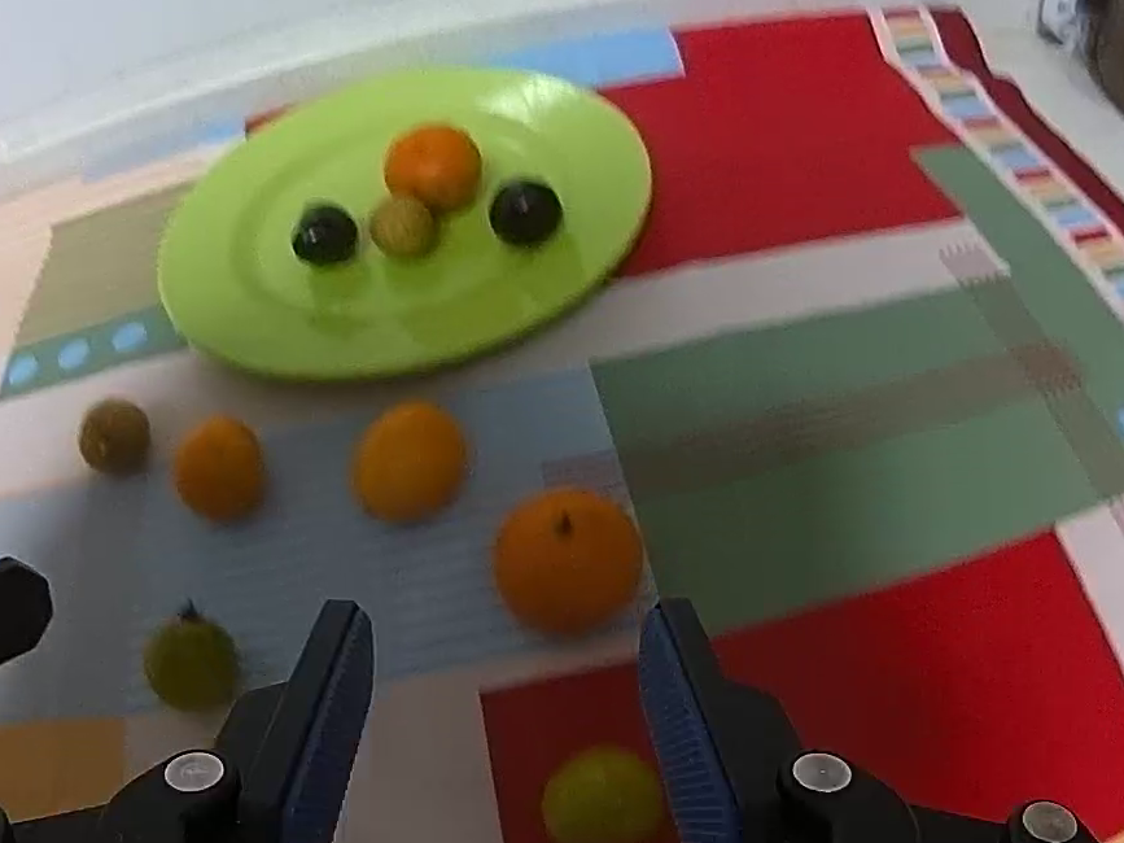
1. Looking at the picture, what's the actual width of the orange fruit @ (411, 458)?
1.5 inches
2. What's the 3D distance the orange fruit @ (411, 458) to the yellow-green fruit @ (606, 804)?
4.5 inches
